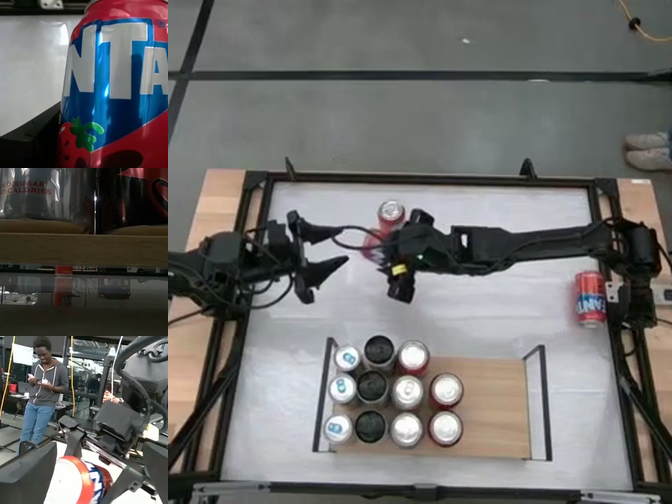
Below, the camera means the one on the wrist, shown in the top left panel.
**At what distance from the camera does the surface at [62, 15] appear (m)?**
Close to 0.409 m.

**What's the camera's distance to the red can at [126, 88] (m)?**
Maybe 0.057 m.

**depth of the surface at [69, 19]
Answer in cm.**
It's 40.6 cm away.

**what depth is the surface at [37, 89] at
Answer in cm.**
Roughly 29.6 cm from the viewpoint.

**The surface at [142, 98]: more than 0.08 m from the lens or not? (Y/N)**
N

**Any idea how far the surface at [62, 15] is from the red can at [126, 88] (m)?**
Roughly 0.403 m in a straight line.

